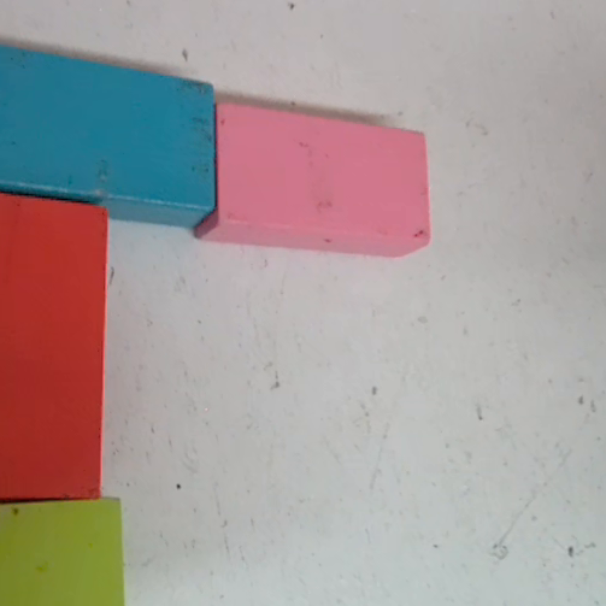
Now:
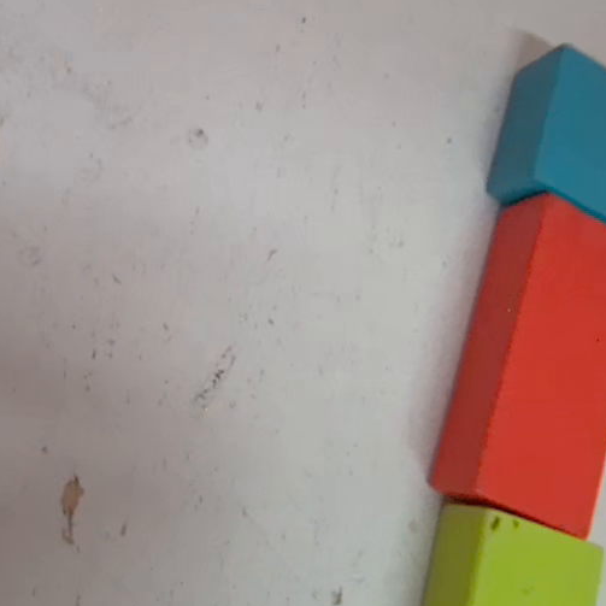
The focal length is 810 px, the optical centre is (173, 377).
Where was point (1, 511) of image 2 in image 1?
out of view
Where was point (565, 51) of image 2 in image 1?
out of view
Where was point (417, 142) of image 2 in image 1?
out of view
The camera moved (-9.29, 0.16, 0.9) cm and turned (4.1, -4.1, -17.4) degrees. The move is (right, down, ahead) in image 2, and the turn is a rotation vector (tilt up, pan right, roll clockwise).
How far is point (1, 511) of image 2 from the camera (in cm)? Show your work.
Same point in image 1: out of view, so can't triangulate
Estimated depth ≈ 13.9 cm
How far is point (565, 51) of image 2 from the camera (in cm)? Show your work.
Same point in image 1: out of view, so can't triangulate
Estimated depth ≈ 16.8 cm
